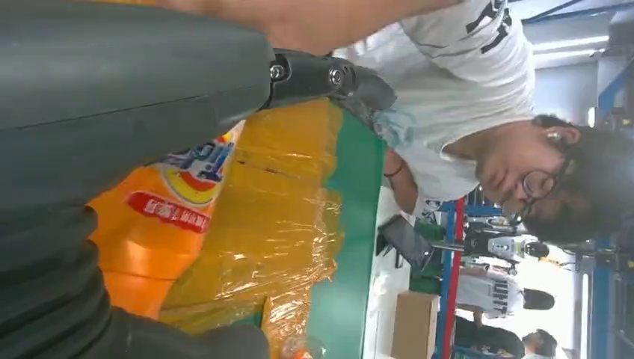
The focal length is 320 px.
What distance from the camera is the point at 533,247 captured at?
3289 millimetres

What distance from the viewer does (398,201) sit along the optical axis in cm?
99.2

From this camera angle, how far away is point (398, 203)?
99.6cm
